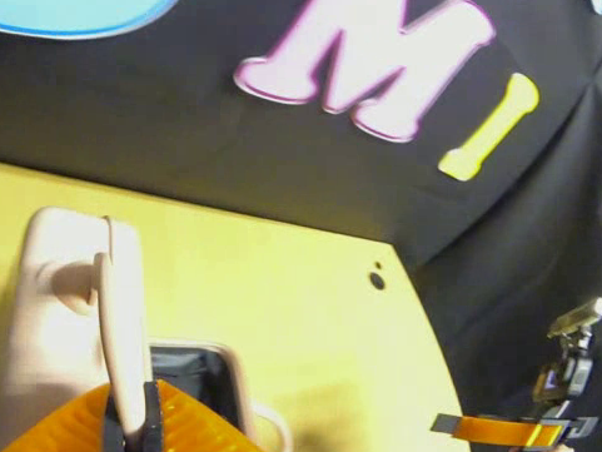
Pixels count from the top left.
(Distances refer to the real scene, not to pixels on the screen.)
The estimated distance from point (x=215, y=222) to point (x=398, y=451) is 620 millimeters.
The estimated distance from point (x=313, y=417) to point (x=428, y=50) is 612 millimeters.
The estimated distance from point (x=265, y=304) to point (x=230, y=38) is 480 millimeters.
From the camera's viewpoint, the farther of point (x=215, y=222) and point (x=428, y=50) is point (x=215, y=222).
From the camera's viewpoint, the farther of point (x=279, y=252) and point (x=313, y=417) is point (x=279, y=252).
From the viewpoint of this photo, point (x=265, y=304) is 689 millimeters away.
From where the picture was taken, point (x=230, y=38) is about 411 millimeters away.
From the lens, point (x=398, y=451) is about 629 millimeters away.
